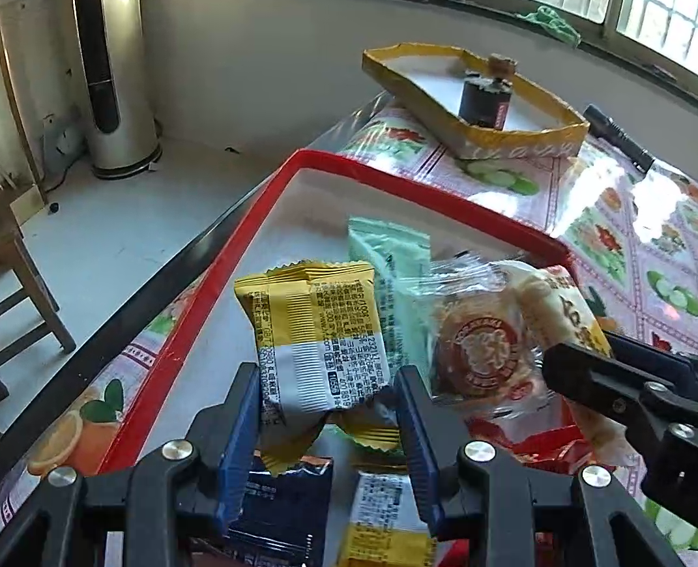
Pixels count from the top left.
The extra depth of pixel 62,280 over pixel 472,116 is 73 centimetres.
When pixel 556,506 and pixel 444,208 are compared by camera distance, the farther is pixel 444,208.
In terms of distance to the camera, between pixel 449,232 and pixel 296,96 the larger belongs to pixel 296,96.
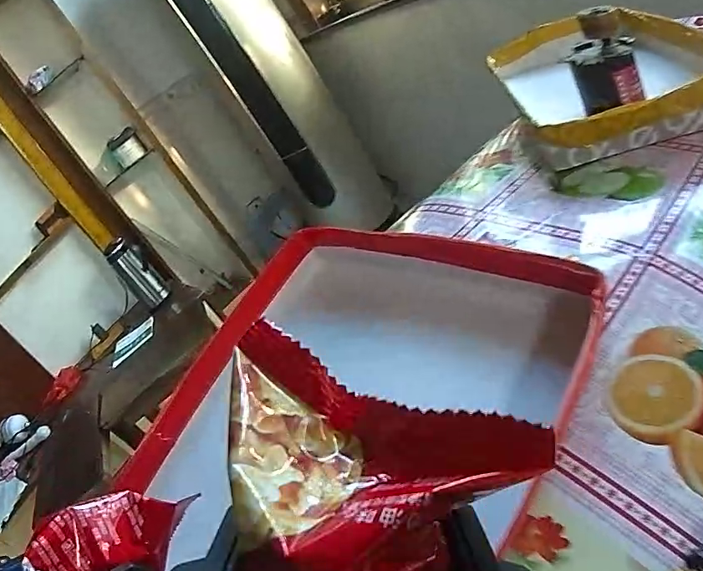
When pixel 153,264 and pixel 80,396 are compared by camera distance, the farther is pixel 153,264.
In terms of distance to the camera, between pixel 410,130 and pixel 495,96 the larger belongs to pixel 410,130.
